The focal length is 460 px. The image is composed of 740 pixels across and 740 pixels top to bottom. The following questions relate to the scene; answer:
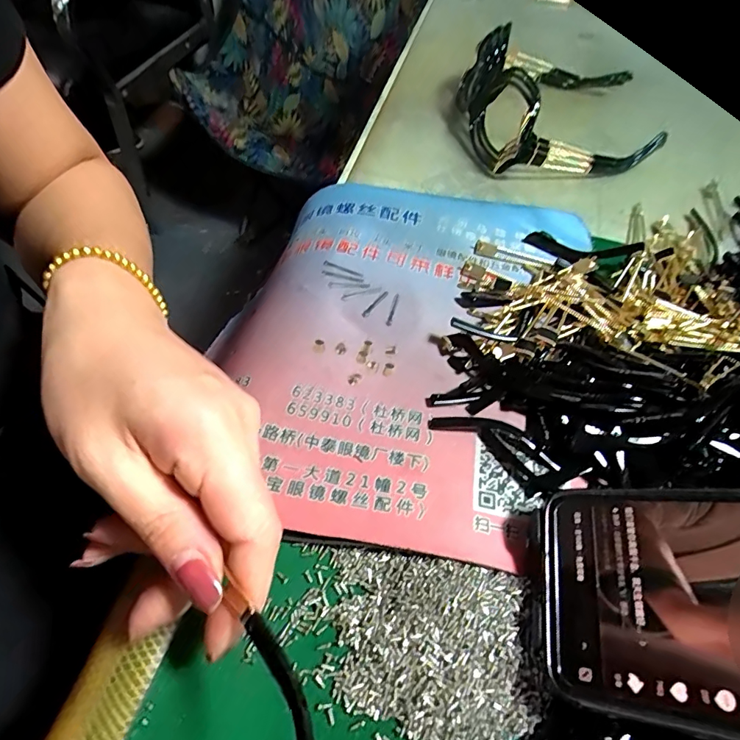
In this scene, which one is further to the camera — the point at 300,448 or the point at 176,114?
the point at 176,114

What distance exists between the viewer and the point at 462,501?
0.22 meters

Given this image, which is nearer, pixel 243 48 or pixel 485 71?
pixel 485 71

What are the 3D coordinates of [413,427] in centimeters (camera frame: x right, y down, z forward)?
(2.3, 3.0, 24.3)

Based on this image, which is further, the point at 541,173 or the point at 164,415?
the point at 541,173

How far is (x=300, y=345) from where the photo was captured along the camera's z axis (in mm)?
263

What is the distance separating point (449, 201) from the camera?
335mm

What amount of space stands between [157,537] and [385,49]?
1.28m

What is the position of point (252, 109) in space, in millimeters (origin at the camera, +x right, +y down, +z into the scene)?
(-282, -627, 1117)

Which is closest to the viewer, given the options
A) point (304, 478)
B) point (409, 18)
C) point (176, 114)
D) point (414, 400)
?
point (304, 478)

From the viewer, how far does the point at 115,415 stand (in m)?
0.16

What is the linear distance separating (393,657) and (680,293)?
0.897ft

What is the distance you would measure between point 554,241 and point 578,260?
0.02 meters

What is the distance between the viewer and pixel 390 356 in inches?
10.45

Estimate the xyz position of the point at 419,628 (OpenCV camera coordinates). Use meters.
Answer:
(0.020, 0.104, 0.186)

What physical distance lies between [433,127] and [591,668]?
390 millimetres

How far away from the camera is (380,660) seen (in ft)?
0.60

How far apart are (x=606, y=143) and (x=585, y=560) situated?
0.41 meters

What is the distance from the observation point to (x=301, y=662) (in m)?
0.19

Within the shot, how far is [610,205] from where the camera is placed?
398mm

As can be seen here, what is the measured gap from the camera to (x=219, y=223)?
63.17 inches

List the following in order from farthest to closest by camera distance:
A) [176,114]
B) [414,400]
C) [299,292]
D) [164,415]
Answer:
[176,114], [299,292], [414,400], [164,415]

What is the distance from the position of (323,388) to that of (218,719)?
0.480 feet
